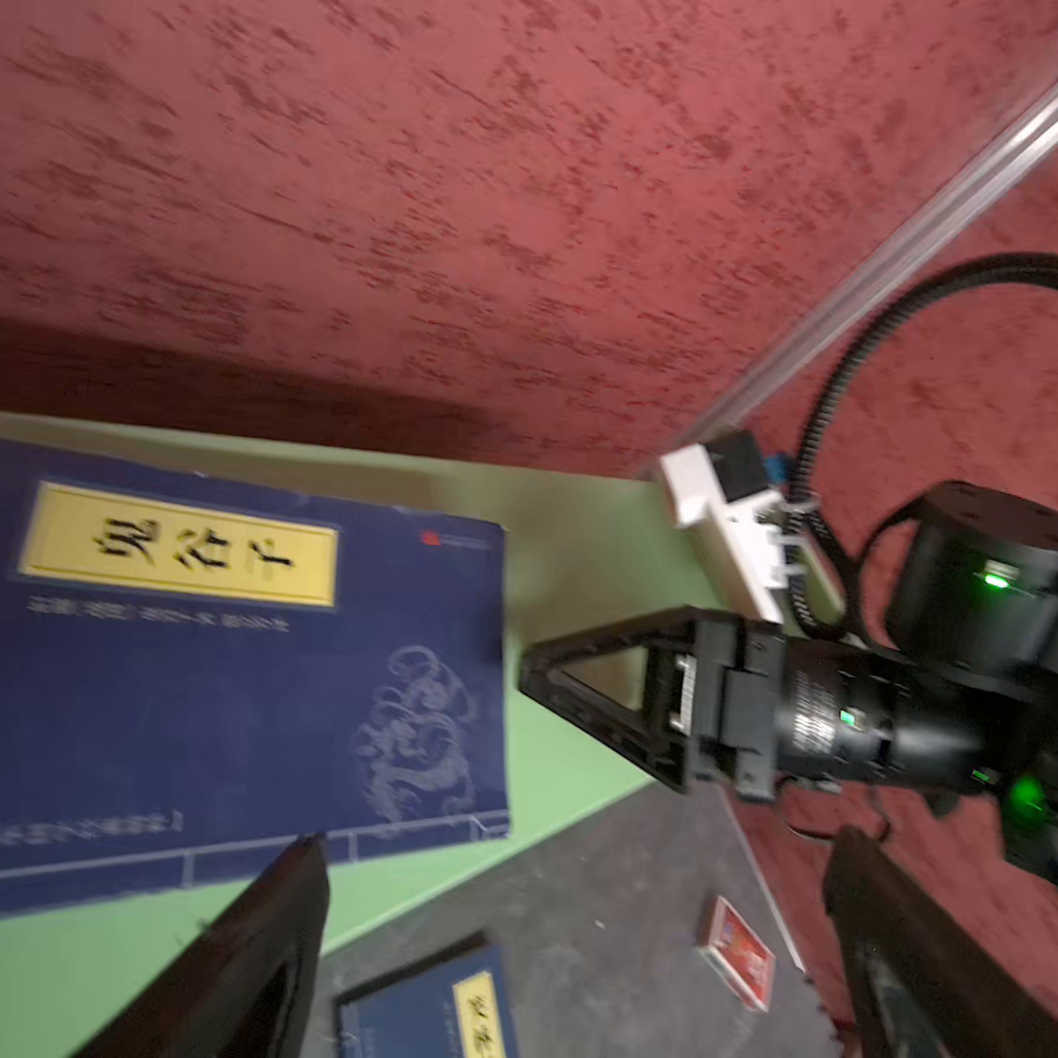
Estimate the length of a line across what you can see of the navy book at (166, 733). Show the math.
Physical span ≈ 12.7 cm
Opposite edges: (161, 470), (170, 887)
Apparent span = √((170 - 161)² + (887 - 470)²) = 417 px
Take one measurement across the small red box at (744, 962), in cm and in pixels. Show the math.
Physical span ≈ 10.7 cm
Opposite edges: (705, 916), (770, 991)
Apparent span = √((770 - 705)² + (991 - 916)²) = 99 px
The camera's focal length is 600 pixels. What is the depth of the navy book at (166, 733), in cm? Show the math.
Depth = focal length × physical span / apparent span = 600 × 12.7 / 417 = 18.3 cm
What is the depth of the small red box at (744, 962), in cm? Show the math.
Depth = focal length × physical span / apparent span = 600 × 10.7 / 99 = 64.8 cm
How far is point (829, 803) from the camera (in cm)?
77.0
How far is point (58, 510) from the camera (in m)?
0.191
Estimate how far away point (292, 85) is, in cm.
30.9
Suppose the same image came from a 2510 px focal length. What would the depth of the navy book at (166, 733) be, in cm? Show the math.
Depth = focal length × physical span / apparent span = 2510 × 12.7 / 417 = 76.4 cm
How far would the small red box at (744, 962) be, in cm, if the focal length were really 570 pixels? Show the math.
Depth = focal length × physical span / apparent span = 570 × 10.7 / 99 = 61.6 cm
